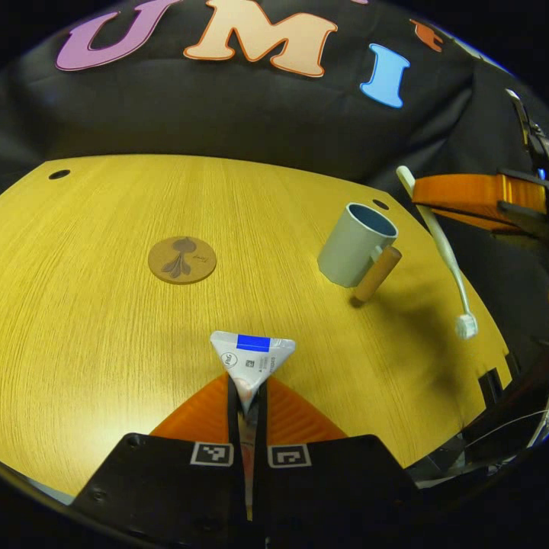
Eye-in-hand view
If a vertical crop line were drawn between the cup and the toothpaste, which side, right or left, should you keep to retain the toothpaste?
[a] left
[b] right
[a] left
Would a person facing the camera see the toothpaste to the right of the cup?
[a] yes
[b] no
[a] yes
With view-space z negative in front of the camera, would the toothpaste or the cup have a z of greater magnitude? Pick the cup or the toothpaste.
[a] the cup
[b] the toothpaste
[a] the cup
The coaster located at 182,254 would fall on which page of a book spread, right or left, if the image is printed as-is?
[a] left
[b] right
[a] left
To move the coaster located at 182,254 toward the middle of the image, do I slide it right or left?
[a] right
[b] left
[a] right
